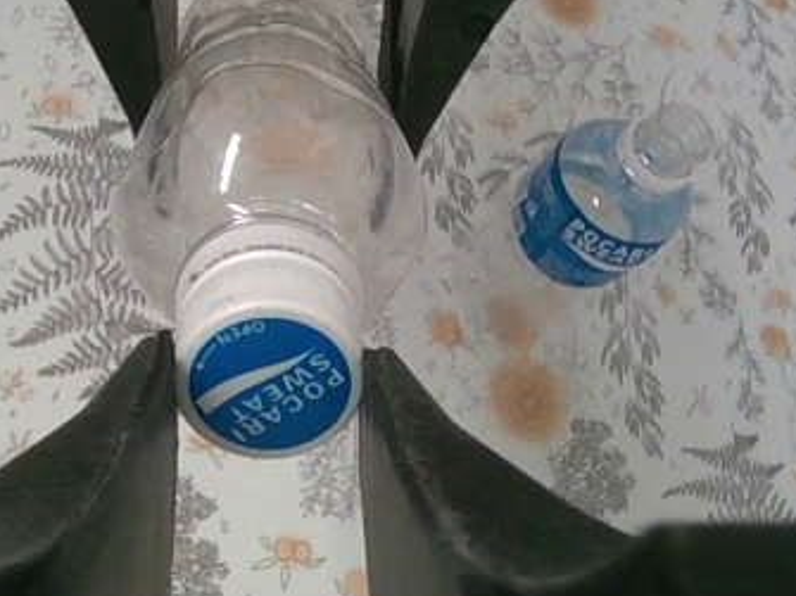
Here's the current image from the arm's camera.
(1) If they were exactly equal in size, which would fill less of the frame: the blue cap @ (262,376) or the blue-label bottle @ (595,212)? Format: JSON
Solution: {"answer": "the blue-label bottle"}
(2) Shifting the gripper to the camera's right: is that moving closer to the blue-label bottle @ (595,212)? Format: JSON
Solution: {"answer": "yes"}
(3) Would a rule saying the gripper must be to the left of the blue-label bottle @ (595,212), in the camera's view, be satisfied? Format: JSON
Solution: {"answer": "yes"}
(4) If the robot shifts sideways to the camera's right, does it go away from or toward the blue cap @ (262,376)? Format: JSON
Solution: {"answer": "away from"}
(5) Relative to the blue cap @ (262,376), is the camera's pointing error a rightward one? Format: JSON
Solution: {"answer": "yes"}
